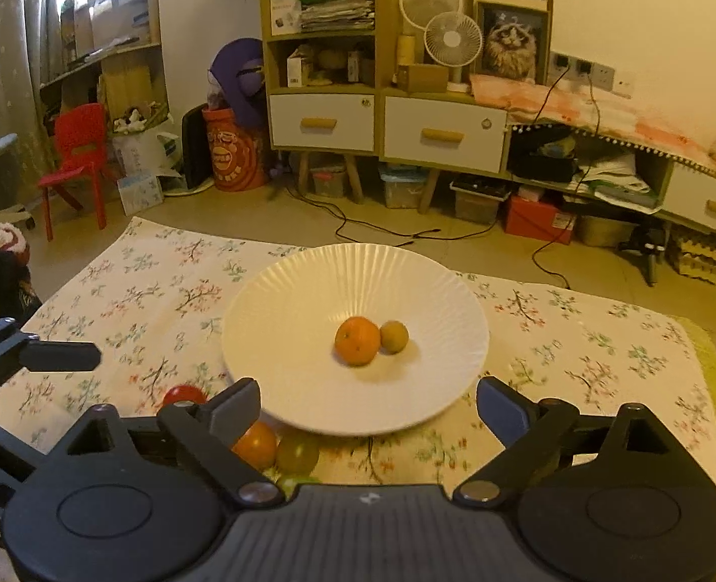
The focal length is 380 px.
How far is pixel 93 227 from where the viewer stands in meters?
1.244

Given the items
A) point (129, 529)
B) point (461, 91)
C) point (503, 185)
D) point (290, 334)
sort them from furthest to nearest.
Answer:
1. point (503, 185)
2. point (461, 91)
3. point (290, 334)
4. point (129, 529)

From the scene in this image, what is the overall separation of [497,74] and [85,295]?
125.1cm

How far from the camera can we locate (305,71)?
3.429 feet

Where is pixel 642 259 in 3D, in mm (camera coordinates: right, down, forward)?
(937, -108, 982)

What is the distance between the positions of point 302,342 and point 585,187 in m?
0.982

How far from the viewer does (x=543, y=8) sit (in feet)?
2.725

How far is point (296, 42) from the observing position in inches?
40.72

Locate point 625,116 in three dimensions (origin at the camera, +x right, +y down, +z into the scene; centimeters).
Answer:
(77.6, -51.4, 80.5)

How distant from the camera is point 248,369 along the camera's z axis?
254mm

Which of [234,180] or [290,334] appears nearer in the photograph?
[290,334]

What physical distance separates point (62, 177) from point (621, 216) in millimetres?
2025

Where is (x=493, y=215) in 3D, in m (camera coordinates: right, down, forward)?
(0.423, -0.237, 1.108)

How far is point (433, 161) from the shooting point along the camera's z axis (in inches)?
41.39

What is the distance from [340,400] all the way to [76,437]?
198mm

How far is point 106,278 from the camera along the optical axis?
404 millimetres

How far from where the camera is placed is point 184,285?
0.386m

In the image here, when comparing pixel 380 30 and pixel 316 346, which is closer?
pixel 316 346

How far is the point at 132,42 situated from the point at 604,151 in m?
1.931

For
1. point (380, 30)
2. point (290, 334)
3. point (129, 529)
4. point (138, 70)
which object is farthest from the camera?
point (138, 70)

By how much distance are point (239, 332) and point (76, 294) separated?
28.4 centimetres

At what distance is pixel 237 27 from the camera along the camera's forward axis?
120.1 cm

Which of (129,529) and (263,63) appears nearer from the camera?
(129,529)
